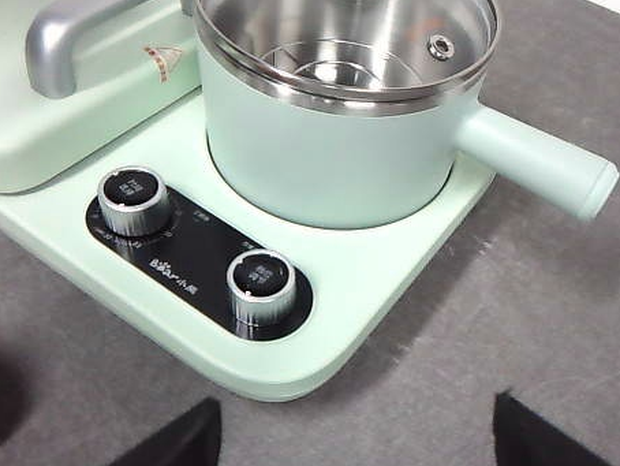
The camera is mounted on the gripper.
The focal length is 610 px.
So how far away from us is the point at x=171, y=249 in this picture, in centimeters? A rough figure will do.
Approximately 32 cm
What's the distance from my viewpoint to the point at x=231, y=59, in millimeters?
Approximately 293 mm
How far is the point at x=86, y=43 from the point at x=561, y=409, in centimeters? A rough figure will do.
Approximately 34 cm
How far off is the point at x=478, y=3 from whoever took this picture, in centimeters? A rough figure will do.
Approximately 33 cm
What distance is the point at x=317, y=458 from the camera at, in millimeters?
Approximately 314 mm
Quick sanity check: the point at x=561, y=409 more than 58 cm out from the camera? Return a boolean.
False
